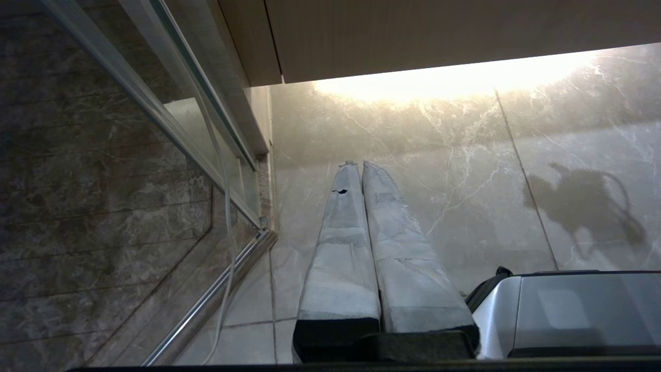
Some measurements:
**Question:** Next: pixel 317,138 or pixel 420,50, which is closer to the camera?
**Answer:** pixel 420,50

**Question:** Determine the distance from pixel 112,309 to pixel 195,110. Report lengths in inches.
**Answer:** 17.9

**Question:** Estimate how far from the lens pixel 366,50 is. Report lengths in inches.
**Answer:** 21.2

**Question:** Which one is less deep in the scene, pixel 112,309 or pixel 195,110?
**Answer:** pixel 195,110

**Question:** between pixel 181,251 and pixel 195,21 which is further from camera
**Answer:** pixel 181,251

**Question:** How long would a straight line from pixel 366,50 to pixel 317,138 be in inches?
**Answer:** 11.3

